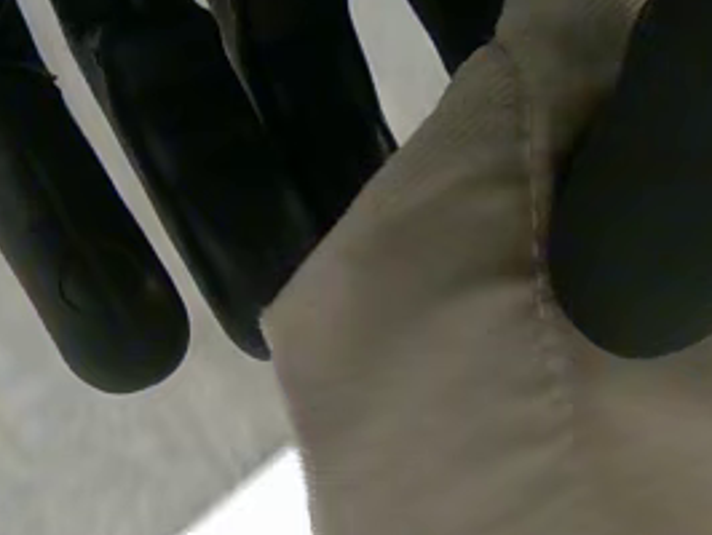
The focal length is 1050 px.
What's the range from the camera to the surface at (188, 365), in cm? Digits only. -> 72.8
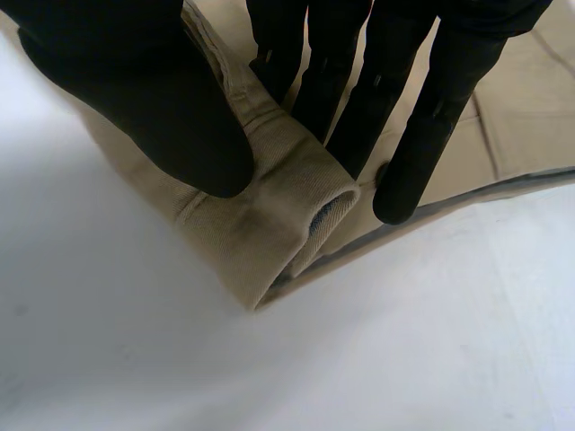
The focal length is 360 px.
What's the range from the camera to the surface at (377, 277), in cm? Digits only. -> 17.1
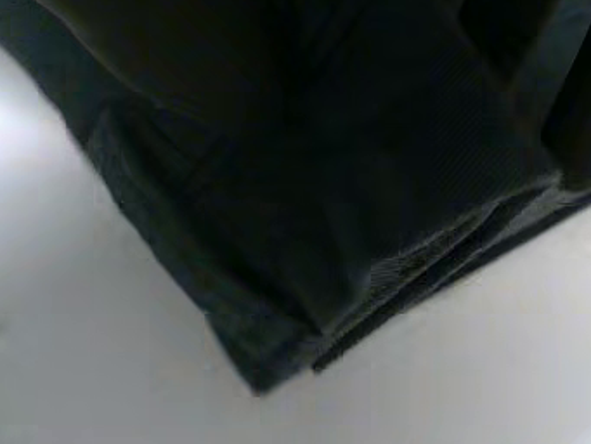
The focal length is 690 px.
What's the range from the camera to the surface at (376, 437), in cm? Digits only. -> 15.9
